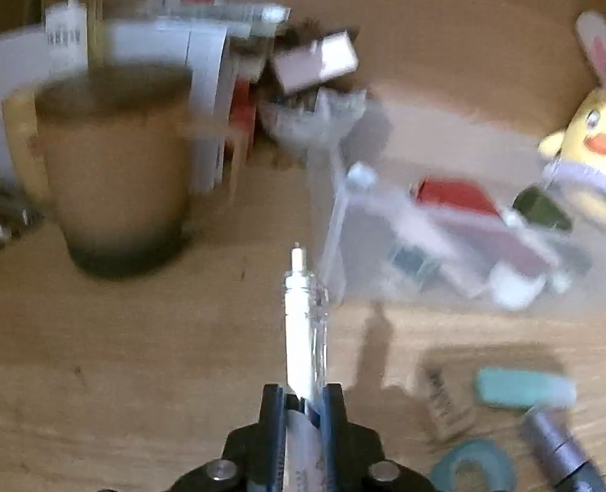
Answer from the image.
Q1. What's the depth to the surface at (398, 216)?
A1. ~18.4 centimetres.

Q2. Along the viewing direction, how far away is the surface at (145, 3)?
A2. ~31.8 centimetres.

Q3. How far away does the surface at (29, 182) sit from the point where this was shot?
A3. ~24.8 centimetres.

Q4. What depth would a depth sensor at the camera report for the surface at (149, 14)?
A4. ~24.6 centimetres.

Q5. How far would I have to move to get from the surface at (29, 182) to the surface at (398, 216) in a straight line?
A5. ~27.4 centimetres.

